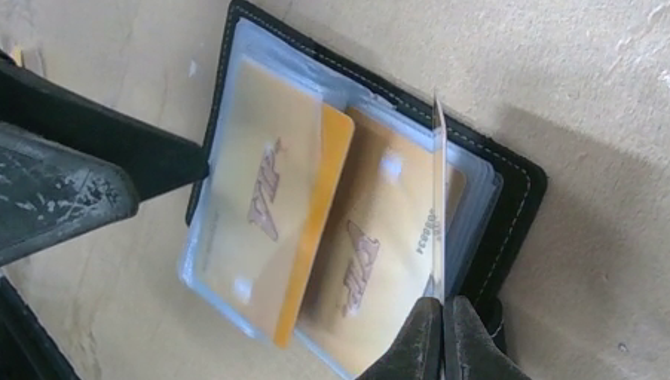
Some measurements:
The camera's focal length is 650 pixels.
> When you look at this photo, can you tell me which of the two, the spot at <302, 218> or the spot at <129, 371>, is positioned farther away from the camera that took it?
The spot at <129, 371>
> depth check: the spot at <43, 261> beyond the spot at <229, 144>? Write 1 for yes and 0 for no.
1
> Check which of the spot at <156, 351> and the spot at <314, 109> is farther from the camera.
The spot at <156, 351>
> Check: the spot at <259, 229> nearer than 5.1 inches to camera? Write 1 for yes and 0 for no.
0
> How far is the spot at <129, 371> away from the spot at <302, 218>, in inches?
About 7.9 inches
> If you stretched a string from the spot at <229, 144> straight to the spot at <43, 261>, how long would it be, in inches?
About 10.1 inches
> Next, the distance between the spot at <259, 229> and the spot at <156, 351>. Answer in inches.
About 5.5 inches
